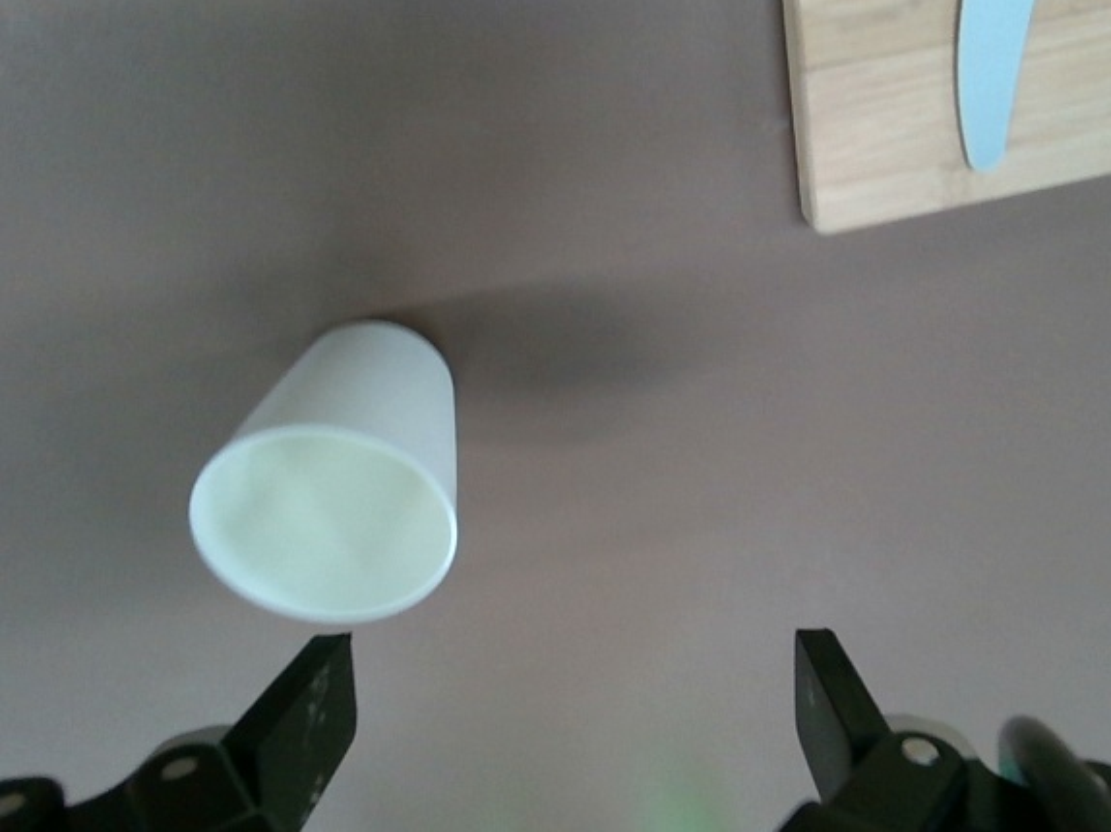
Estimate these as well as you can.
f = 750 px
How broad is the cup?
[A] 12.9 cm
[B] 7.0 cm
B
